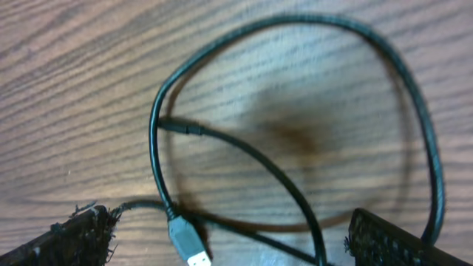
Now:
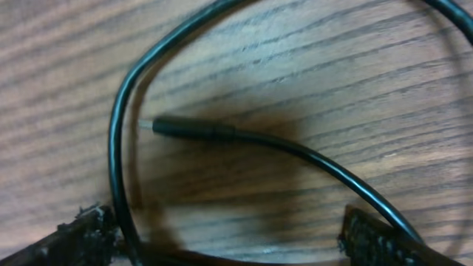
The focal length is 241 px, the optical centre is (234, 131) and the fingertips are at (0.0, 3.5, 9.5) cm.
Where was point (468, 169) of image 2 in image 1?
[405, 160]
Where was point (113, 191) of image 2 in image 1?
[152, 166]
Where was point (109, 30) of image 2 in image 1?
[152, 58]
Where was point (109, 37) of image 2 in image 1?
[153, 62]
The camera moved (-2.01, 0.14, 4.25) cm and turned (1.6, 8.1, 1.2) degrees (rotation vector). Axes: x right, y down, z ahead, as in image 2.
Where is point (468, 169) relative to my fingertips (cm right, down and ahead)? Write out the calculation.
In image 1: (405, 160)
Lens distortion: small
Corrected for the turn = (405, 160) rotated by (-1.6, -8.1, -1.2) degrees = (359, 161)
Shift in x = 359 - 468 = -109 px
Pixels from centre = 359 - 234 = 125 px
Depth = (focal length × move right - pixels from centre × move ahead) / shift = (241 × (-2.01) - 125 × 4.25) / (-109) = (-484.41 - 531.25) / (-109) = -1015.66 / (-109) = 9.3 cm
Right of the camera = (x - centre x) × depth / focal length = (468 - 234) × 9.3 / 241 = 9.0 cm
Down from the camera = (y - centre y) × depth / focal length = (169 - 131) × 9.3 / 241 = 1.5 cm
From the fingertips = (right, down, depth) - fingertips = (9.0, 1.5, 9.3) - (0.0, 3.5, 9.5) = (9.0, -2.0, -0.2) cm
If I closed now, would that point be between the fingertips? no
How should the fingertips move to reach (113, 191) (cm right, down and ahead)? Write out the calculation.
In image 1: (152, 166)
Lens distortion: small, but the point shifts too little to triangulate reliably
Depth by eye ≈ 9.7 cm
Right of the camera = (x - centre x) × depth / focal length = (113 - 234) × 9.7 / 241 = -4.9 cm
Down from the camera = (y - centre y) × depth / focal length = (191 - 131) × 9.7 / 241 = 2.4 cm
From the fingertips = (right, down, depth) - fingertips = (-4.9, 2.4, 9.7) - (0.0, 3.5, 9.5) = (-4.9, -1.1, 0.2) cm
If I closed now, would that point be between the fingertips? maybe
